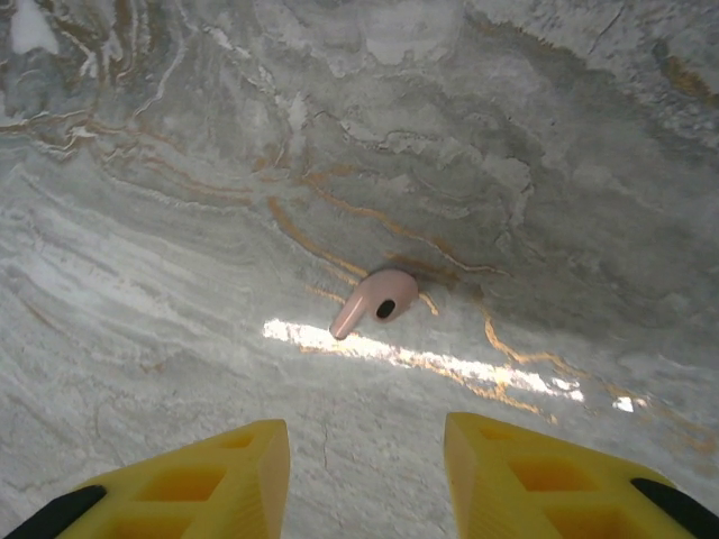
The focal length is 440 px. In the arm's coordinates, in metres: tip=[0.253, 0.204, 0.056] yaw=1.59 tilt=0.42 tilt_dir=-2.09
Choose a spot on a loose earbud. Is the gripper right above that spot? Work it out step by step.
Loose earbud: at (375, 300)
Where the gripper would land: (415, 356)
Gap right in the picture: about -0.008 m
Gap up in the picture: about 0.021 m
Picture right, in the arm's axes = (cos(yaw), sin(yaw)) = (cos(1.59), sin(1.59)) = (-0.019, 1.000)
Picture up, in the arm's axes = (-sin(yaw), cos(yaw)) = (-1.000, -0.019)
Move = gap right * picture right + gap up * picture up = -0.008 * (-0.019, 1.000) + 0.021 * (-1.000, -0.019) = (-0.021, -0.008) m
New position = tip + move = (0.253, 0.204) + (-0.021, -0.008) = (0.232, 0.196) m
Distance to move = sqrt((-0.021)^2 + (-0.008)^2) = 0.022 m
Lined up (within 0.02 m)? 0.022 >= 0.02, so no
